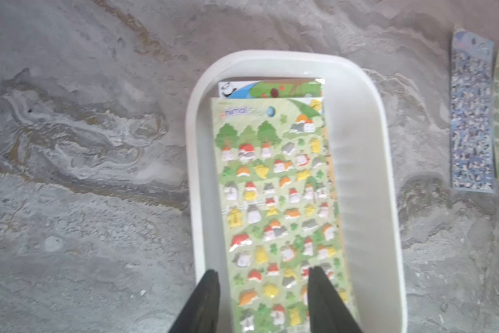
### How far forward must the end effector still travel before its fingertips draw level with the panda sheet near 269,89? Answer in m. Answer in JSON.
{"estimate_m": 0.127}

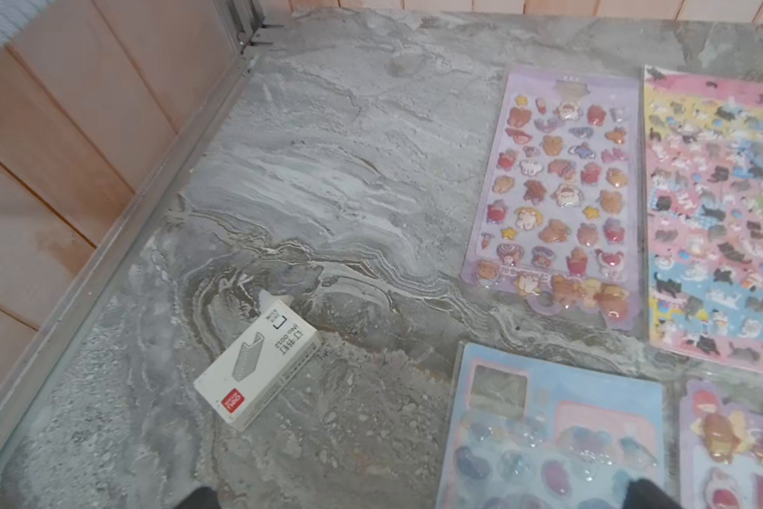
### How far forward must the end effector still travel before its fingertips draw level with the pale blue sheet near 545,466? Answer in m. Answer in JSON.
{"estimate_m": 0.062}

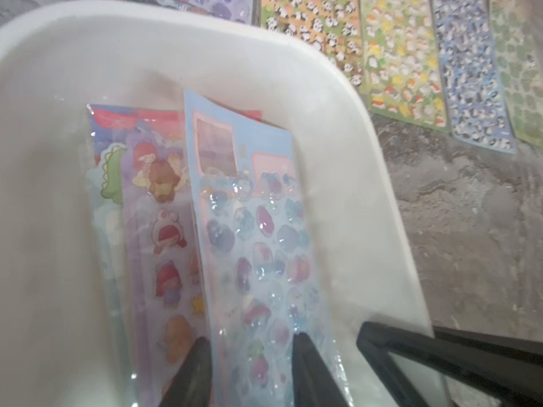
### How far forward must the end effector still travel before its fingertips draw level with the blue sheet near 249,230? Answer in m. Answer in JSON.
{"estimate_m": 0.058}

